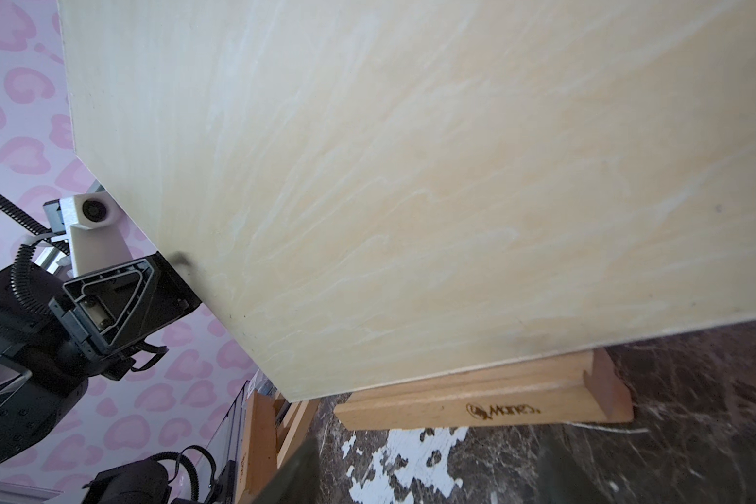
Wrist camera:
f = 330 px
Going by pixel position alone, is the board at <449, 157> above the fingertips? Yes
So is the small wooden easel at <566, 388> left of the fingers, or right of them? Right
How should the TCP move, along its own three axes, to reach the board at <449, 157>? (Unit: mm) 3 millimeters to the right, 61 millimeters up, 46 millimeters forward
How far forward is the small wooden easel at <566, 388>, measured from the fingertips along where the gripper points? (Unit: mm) 22 millimeters
